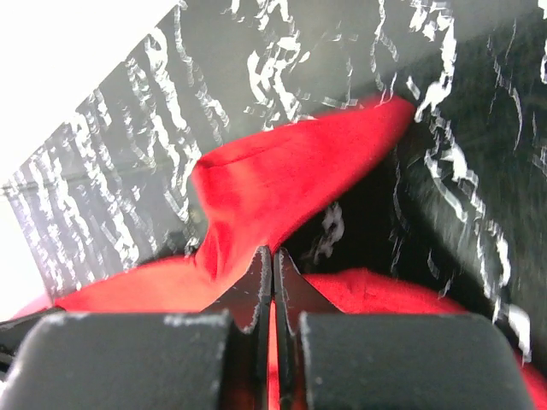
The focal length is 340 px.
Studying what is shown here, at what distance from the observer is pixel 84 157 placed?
1.522 ft

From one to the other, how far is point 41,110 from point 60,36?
181 millimetres

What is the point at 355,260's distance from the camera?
24.2cm

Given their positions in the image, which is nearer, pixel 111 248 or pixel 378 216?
pixel 378 216

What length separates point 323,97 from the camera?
22.0cm

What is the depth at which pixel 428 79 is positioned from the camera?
179mm

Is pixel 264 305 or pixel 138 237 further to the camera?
pixel 138 237

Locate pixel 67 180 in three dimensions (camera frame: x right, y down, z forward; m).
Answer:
(-0.332, -0.044, 0.525)

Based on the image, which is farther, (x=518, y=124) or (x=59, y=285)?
(x=59, y=285)

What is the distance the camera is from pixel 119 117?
37.7 cm

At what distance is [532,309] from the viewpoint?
0.18m

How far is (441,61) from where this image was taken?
17.3cm

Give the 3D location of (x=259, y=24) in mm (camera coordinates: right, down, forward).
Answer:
(-12, -129, 232)

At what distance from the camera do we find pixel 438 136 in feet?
0.60

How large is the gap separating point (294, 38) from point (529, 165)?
0.510ft

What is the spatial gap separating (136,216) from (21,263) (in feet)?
2.03

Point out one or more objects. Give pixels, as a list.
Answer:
- shirt (282,184)

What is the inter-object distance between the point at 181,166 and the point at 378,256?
20.9 centimetres
